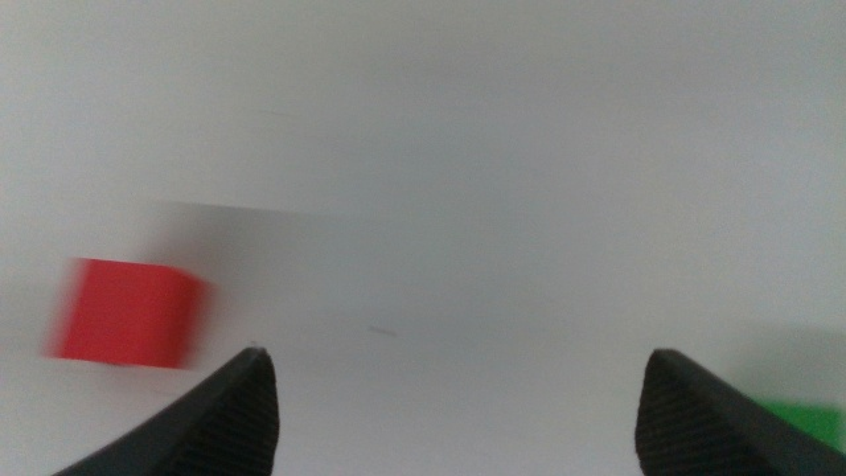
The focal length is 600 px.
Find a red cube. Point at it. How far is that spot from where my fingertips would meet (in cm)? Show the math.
Where the fingertips would meet: at (456, 396), depth ~ 11.9 cm
Red cube: at (127, 323), depth ~ 28.4 cm
Forward = object depth - fingertip depth = 28.4 - 11.9 = 16.5 cm
Right of the fingertips ~ -14.6 cm
Down from the fingertips ~ 0.9 cm
Distance = sqrt(forward**2 + right**2 + down**2) = sqrt(16.5**2 + (-14.6)**2 + 0.9**2) = 22.1 cm
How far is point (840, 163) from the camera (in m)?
0.38
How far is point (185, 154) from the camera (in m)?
0.37
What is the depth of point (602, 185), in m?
0.37
